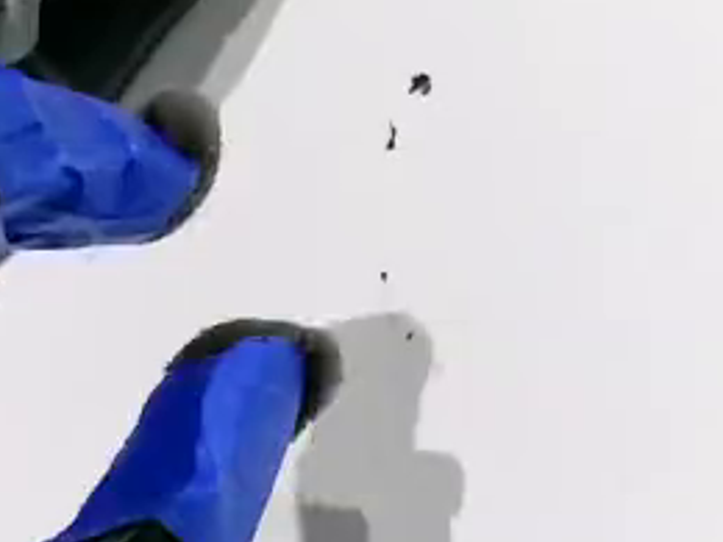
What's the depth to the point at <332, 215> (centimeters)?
About 18.2 cm.
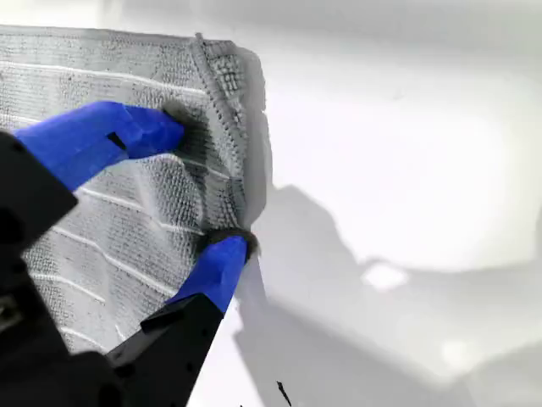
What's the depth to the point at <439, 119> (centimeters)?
About 10.8 cm.
